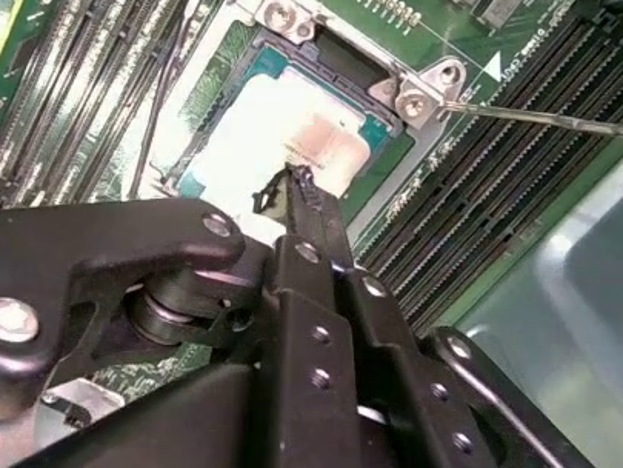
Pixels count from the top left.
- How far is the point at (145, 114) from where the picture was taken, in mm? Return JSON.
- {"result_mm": 181}
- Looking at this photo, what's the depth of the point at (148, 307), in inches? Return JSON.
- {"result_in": 4.2}
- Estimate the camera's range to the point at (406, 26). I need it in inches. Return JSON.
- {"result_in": 6.9}
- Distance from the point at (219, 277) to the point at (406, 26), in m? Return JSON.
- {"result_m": 0.105}
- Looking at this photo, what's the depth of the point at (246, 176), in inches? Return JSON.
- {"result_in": 7.3}
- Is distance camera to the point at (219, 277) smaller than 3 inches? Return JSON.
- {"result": false}
